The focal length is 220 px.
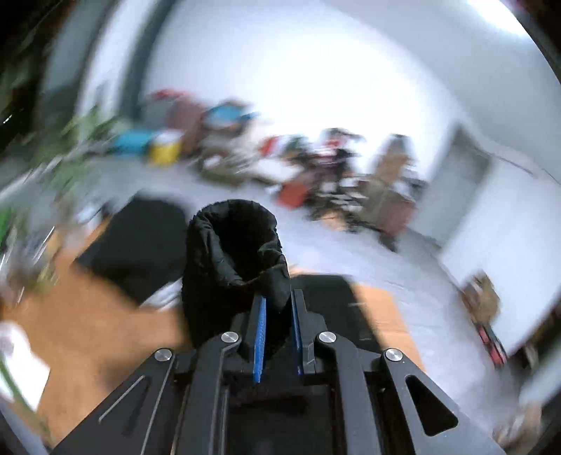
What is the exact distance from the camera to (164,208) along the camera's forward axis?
0.589m

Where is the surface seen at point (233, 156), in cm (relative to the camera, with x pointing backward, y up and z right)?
(-210.2, 87.2, -46.3)

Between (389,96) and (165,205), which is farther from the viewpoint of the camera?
(389,96)

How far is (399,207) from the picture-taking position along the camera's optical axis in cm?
261.8

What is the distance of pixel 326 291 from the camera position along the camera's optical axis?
2.228 ft

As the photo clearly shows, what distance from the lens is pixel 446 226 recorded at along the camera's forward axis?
126.98 inches

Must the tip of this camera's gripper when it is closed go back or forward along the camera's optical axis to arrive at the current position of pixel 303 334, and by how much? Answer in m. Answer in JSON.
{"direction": "back", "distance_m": 0.055}

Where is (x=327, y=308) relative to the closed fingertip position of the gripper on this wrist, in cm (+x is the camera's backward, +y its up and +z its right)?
(-49.0, -17.2, 15.1)

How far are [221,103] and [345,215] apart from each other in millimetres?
2013

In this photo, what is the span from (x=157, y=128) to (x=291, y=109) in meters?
1.682

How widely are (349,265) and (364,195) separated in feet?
3.968

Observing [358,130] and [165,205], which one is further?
[358,130]

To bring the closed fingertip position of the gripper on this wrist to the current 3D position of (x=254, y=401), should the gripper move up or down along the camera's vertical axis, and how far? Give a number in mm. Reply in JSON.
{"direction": "down", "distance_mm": 269}

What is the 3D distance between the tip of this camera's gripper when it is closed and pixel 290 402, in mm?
356

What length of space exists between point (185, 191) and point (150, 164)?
2.176 ft

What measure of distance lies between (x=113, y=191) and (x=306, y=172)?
192.1cm

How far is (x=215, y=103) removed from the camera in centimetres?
212.0

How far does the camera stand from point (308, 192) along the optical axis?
232.8cm

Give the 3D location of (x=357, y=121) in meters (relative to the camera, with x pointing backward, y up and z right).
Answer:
(-2.310, 1.500, 1.003)

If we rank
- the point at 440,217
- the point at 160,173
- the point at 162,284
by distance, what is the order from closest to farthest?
1. the point at 162,284
2. the point at 160,173
3. the point at 440,217

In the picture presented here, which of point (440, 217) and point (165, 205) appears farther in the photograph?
point (440, 217)

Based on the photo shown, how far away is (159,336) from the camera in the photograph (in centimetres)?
36.6

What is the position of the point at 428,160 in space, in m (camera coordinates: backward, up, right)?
(-2.588, 1.235, 2.340)

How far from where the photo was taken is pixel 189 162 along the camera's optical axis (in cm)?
227.4

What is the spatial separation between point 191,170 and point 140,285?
6.571 feet

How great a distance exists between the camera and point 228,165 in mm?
2082

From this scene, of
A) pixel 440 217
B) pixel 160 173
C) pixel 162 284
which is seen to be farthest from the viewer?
pixel 440 217
